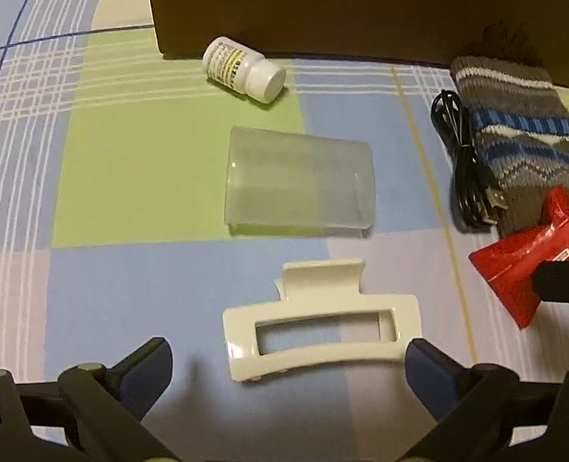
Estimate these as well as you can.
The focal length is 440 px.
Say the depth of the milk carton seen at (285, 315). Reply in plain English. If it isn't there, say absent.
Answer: absent
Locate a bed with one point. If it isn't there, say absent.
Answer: absent
Can the camera see the checked tablecloth right now? True or false?
Answer: true
